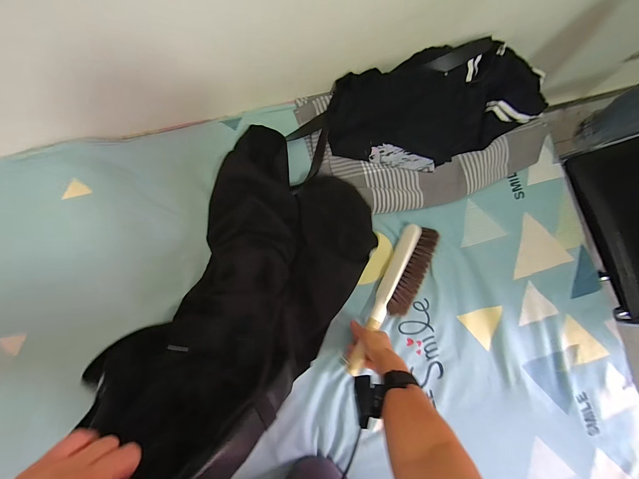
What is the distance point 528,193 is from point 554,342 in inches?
13.95

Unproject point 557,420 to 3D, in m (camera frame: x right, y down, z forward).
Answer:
(0.537, 0.408, 0.647)

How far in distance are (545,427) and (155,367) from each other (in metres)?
0.827

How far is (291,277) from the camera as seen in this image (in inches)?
21.65

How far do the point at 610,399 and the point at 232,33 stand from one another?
45.04 inches

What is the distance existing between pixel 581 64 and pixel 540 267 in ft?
3.383

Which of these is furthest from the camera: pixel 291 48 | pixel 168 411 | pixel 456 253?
pixel 456 253

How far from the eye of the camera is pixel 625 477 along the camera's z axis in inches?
25.38

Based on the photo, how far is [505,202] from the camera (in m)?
0.701

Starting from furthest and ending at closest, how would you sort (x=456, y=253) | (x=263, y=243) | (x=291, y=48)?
(x=456, y=253), (x=291, y=48), (x=263, y=243)

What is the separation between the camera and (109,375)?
459 mm

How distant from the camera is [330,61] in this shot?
0.616m

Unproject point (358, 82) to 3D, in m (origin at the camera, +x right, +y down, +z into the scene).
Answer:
(0.084, -0.335, 0.615)

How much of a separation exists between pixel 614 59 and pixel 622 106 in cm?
75.6

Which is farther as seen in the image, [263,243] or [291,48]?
[291,48]

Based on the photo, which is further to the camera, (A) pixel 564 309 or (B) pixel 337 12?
(A) pixel 564 309

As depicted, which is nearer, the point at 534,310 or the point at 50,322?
the point at 50,322

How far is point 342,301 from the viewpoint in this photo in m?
0.588

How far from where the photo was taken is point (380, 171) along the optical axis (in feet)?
2.120

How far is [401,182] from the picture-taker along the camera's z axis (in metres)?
0.651

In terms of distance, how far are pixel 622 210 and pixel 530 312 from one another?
426mm

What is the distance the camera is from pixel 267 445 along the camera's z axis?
584 mm

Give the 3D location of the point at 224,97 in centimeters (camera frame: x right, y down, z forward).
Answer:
(-20.8, -31.2, 62.9)
